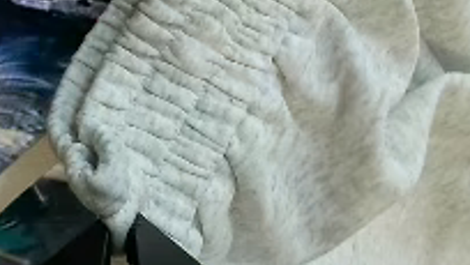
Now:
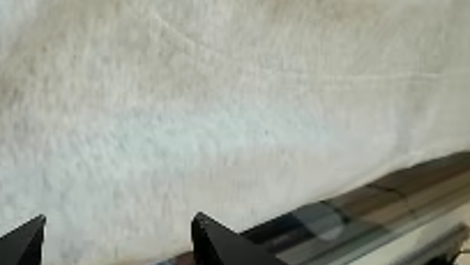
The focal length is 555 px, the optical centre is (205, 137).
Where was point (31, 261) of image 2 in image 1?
on the gripper
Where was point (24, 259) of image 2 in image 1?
on the gripper
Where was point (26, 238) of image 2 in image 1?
on the gripper
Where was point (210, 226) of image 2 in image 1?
on the gripper
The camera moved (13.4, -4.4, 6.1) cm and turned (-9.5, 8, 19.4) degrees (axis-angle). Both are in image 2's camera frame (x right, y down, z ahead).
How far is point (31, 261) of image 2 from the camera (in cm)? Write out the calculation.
In image 1: it moves with the camera, so can't triangulate
Depth ≈ 14.2 cm
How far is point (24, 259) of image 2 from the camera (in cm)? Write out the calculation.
In image 1: it moves with the camera, so can't triangulate
Depth ≈ 13.4 cm
